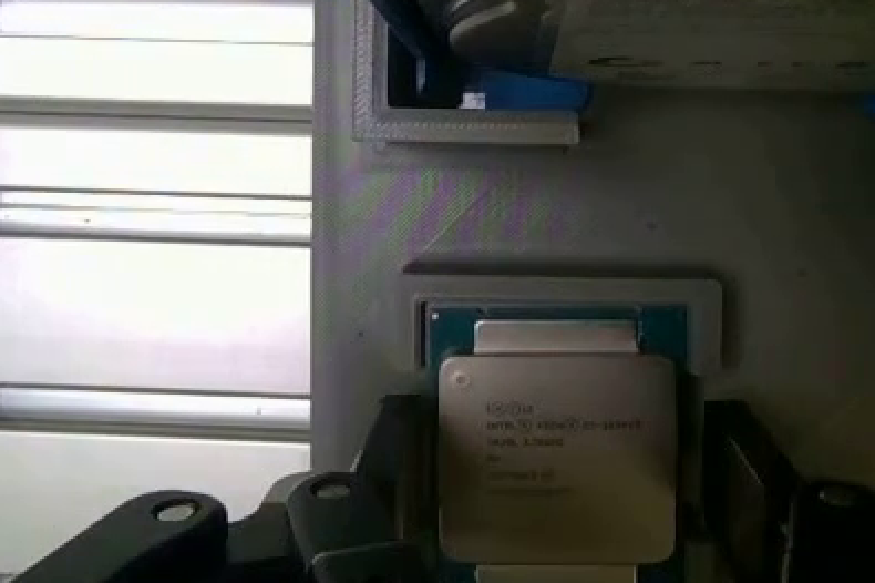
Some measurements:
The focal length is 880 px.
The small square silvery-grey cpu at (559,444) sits 15.1 centimeters from the camera.
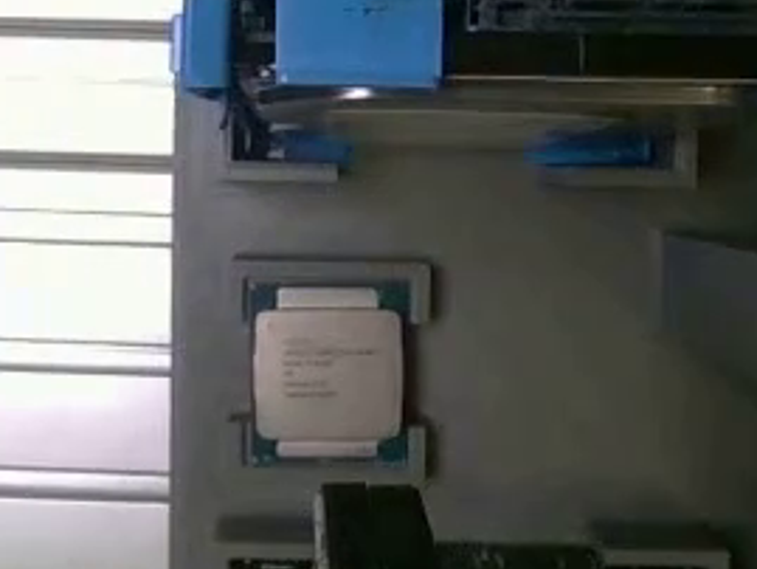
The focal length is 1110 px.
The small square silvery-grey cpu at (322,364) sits 31.6 centimeters from the camera.
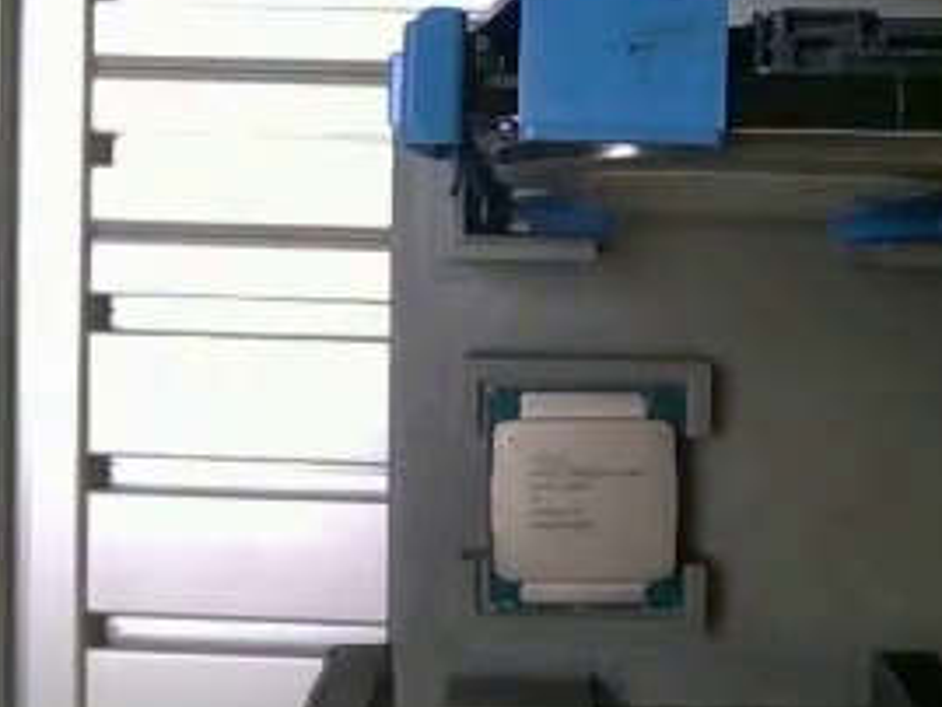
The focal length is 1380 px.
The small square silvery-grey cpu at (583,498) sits 31.6 centimeters from the camera.
